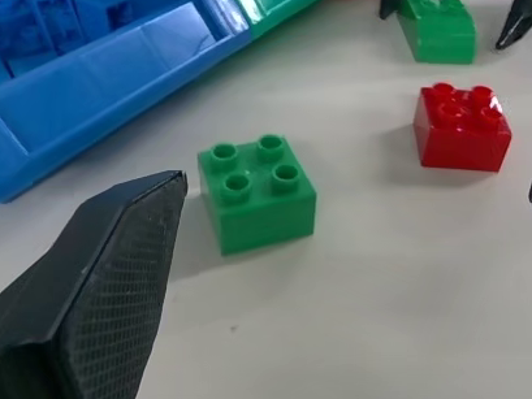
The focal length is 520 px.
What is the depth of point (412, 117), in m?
0.229
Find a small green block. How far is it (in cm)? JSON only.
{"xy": [255, 191], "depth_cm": 15.8}
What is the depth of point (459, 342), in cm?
14.2
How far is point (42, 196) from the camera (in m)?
0.176
